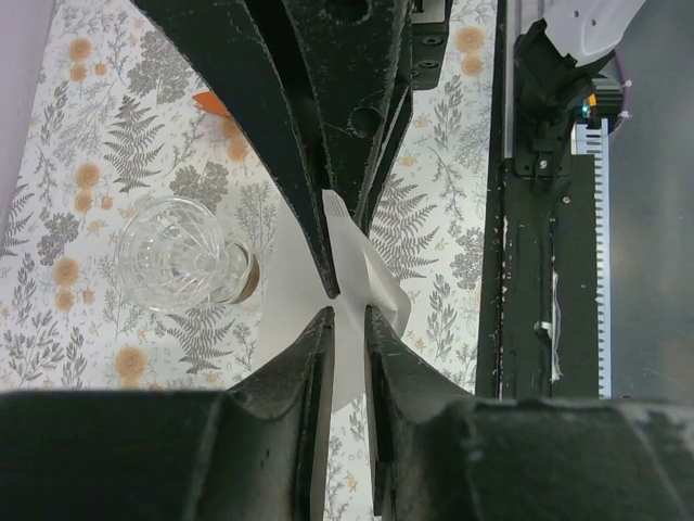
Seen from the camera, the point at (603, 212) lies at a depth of 0.530 metres.
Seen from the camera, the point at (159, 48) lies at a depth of 0.654 metres.
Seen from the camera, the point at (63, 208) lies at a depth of 0.635 metres.
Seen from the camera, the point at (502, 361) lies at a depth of 0.522 metres.
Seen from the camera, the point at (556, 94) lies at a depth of 0.449 metres.
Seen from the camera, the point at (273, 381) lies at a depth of 0.083 metres.
